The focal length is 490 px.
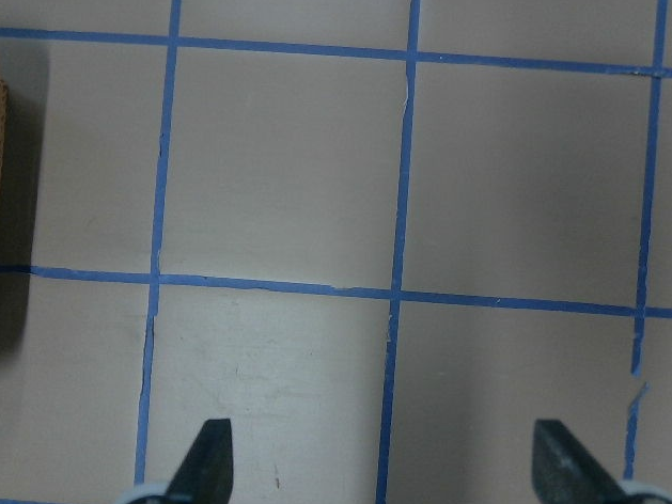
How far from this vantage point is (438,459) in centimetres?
47.9

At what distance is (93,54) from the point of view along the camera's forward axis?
1.602 ft

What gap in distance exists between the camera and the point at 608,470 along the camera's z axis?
0.48m

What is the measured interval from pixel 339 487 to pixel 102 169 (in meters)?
0.39

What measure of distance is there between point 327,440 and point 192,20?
432 mm

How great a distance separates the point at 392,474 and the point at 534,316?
207 mm

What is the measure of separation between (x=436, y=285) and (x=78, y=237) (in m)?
0.35

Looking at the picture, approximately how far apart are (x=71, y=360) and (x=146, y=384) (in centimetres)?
7.8

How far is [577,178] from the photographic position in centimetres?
47.9

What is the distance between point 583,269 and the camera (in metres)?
0.48

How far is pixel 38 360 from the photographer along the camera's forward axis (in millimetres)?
487

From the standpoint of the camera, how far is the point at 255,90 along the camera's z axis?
48.5 centimetres

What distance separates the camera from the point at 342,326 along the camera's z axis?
0.48 m

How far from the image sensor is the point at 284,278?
19.04 inches

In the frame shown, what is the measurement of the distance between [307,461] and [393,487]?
0.288ft

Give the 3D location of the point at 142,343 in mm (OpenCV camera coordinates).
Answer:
(-189, 89, 485)

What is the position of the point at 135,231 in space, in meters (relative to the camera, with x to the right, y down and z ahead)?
(-0.197, -0.020, 0.486)

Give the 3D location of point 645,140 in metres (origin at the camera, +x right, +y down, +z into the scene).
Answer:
(0.303, -0.109, 0.477)
